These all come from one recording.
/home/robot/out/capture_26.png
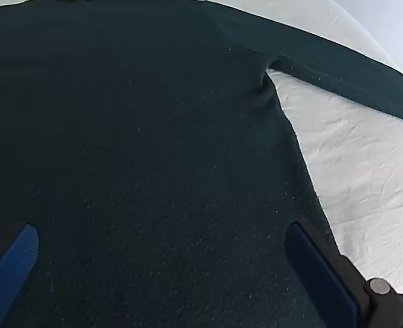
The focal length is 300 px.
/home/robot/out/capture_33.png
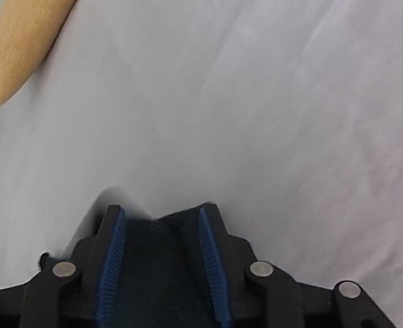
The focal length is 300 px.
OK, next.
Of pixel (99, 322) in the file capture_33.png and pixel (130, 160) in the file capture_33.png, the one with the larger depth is pixel (130, 160) in the file capture_33.png.
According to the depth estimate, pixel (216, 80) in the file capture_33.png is 18.6 cm from the camera.
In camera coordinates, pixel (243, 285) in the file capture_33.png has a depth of 8.0 cm.
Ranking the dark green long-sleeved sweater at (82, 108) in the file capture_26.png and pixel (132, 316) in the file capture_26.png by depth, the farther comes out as the dark green long-sleeved sweater at (82, 108) in the file capture_26.png.
